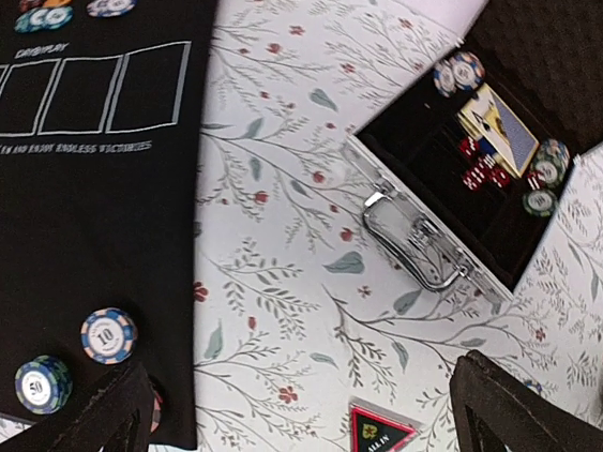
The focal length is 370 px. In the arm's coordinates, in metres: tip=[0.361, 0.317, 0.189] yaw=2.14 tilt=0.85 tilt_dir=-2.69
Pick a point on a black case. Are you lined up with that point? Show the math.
Black case: at (554, 36)
Where the gripper would land, going straight down: (271, 354)
Gap right in the image: about 0.267 m
Gap up in the image: about 0.256 m
Image right, in the arm's axes = (cos(yaw), sin(yaw)) = (cos(2.14), sin(2.14)) = (-0.539, 0.842)
Image up, in the arm's axes = (-sin(yaw), cos(yaw)) = (-0.842, -0.539)
Move = gap right * image right + gap up * image up = 0.267 * (-0.539, 0.842) + 0.256 * (-0.842, -0.539) = (-0.359, 0.087) m
Goal = tip + move = (0.361, 0.317) + (-0.359, 0.087) = (0.002, 0.404) m
Distance to move = sqrt((-0.359)^2 + 0.087^2) = 0.369 m
Lined up (within 0.02 m)? 0.369 >= 0.02, so no
